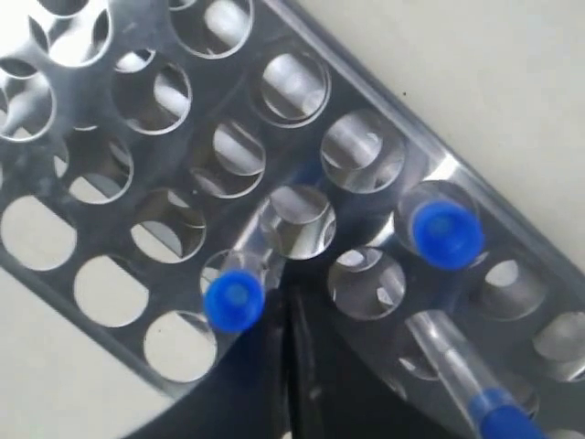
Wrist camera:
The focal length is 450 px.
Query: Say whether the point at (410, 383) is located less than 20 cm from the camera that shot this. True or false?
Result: true
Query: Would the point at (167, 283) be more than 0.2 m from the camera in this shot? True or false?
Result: false
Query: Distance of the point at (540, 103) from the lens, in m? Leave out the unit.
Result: 0.19
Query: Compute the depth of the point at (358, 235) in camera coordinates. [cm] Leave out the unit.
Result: 12
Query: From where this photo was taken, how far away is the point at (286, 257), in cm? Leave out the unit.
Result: 13
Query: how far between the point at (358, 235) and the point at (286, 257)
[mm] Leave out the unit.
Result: 21
